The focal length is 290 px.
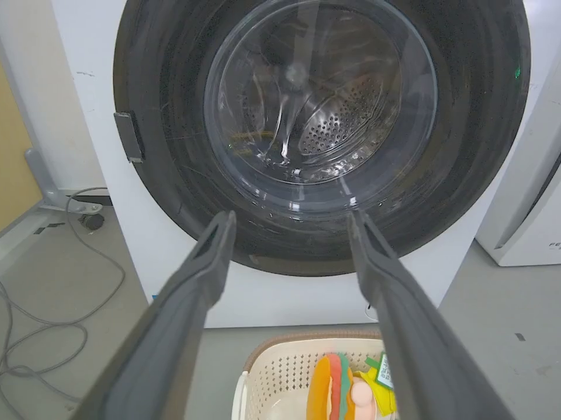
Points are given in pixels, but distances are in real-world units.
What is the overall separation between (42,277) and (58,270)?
3.9cm

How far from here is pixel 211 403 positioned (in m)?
0.533

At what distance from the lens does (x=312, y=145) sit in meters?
0.444

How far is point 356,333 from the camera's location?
482mm

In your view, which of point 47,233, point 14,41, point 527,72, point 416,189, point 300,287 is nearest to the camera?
point 527,72

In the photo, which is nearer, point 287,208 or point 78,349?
point 287,208

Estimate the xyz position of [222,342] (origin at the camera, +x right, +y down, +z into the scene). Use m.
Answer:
(-0.125, 0.288, 0.630)

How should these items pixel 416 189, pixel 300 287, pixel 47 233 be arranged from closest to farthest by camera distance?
1. pixel 416 189
2. pixel 300 287
3. pixel 47 233

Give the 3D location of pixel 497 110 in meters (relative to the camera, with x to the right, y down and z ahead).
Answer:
(0.257, -0.119, 0.316)

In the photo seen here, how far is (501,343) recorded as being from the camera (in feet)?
2.023

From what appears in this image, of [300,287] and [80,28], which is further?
[300,287]

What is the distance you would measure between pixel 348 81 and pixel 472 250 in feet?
2.524

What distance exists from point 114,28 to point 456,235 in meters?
0.581

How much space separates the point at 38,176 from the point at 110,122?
784mm

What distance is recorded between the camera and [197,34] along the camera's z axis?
12.29 inches

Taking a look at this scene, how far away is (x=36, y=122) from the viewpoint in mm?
881

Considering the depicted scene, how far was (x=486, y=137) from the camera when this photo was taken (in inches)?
13.23

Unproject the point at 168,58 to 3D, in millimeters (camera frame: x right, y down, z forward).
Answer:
(-124, -168, 315)

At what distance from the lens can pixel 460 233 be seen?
485 mm

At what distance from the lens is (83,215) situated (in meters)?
0.977

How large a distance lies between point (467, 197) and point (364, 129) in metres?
0.177

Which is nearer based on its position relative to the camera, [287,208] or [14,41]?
[287,208]

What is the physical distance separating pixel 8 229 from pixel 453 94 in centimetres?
116.0
